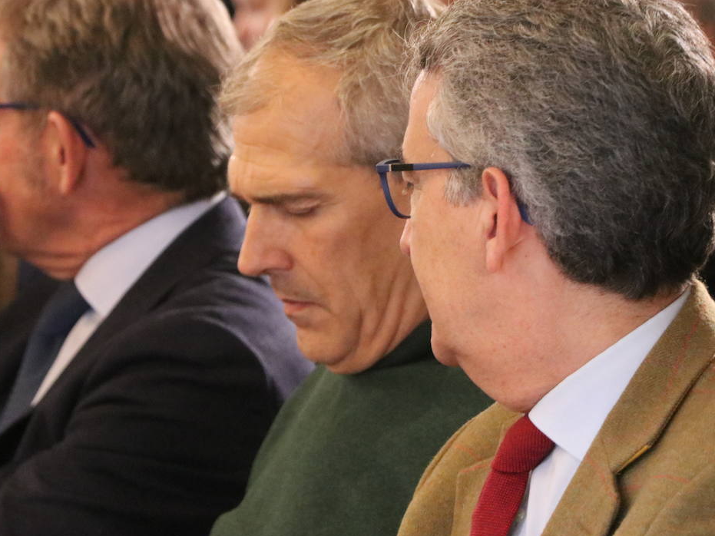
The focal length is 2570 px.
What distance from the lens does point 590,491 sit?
229 cm

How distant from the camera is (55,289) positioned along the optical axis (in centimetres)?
491

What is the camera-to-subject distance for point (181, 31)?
446 cm

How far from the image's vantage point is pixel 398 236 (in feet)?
11.2

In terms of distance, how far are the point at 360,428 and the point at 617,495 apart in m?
1.16

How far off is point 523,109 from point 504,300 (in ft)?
0.73

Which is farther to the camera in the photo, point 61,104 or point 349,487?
point 61,104

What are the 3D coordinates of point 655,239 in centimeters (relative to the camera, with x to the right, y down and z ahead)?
(27, -3, 236)

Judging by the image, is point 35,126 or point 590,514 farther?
point 35,126

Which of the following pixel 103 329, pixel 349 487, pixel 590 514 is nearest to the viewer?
pixel 590 514

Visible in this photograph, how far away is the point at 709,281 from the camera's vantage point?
4384 mm

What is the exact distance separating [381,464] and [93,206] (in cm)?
130

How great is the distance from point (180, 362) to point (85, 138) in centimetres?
77

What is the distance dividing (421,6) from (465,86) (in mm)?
1059

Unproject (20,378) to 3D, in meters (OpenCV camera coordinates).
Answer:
(-0.60, 0.20, 4.56)

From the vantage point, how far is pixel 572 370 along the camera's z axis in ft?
8.06

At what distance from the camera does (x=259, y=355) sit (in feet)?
12.6

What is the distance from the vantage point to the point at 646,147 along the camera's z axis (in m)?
2.30

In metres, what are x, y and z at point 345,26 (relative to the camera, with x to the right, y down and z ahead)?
(-0.02, -0.32, 3.42)

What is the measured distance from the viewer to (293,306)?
138 inches

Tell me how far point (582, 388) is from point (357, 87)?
3.26 feet

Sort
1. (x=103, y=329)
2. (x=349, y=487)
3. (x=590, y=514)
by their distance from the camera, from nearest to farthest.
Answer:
(x=590, y=514) → (x=349, y=487) → (x=103, y=329)

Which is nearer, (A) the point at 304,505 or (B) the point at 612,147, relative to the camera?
(B) the point at 612,147
